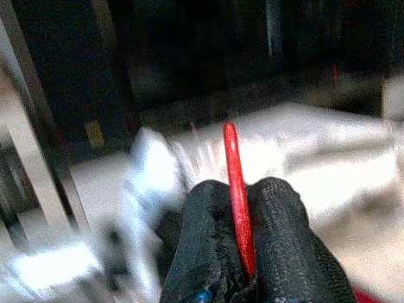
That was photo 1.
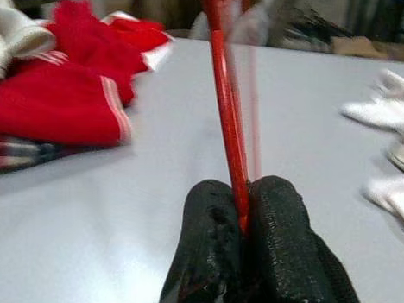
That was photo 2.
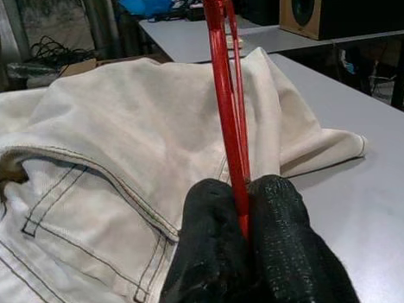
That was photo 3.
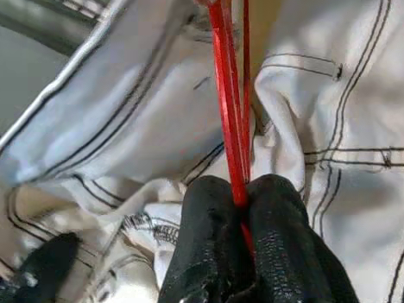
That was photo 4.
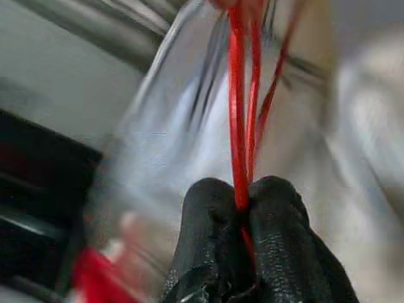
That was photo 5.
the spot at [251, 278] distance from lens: 6.5 cm
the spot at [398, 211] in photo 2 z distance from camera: 24.9 cm
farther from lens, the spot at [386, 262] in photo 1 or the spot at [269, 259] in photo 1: The spot at [386, 262] in photo 1
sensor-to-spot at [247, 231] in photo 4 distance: 7.7 cm
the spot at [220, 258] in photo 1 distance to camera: 6.4 cm
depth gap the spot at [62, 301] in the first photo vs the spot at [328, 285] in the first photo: 16.7 cm
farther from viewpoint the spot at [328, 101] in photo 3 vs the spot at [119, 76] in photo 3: The spot at [328, 101] in photo 3
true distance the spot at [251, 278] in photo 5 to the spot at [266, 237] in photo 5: 0.8 cm
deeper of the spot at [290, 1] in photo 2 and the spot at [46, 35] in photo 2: The spot at [290, 1] in photo 2
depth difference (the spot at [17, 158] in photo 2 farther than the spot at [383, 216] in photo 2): 4.0 cm
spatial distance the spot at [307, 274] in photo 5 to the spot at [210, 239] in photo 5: 1.9 cm
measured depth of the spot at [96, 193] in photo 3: 19.8 cm
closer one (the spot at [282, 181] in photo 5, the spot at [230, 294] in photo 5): The spot at [230, 294] in photo 5
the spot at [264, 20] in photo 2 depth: 126.3 cm
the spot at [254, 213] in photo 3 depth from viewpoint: 7.9 cm
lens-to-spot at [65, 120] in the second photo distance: 29.2 cm
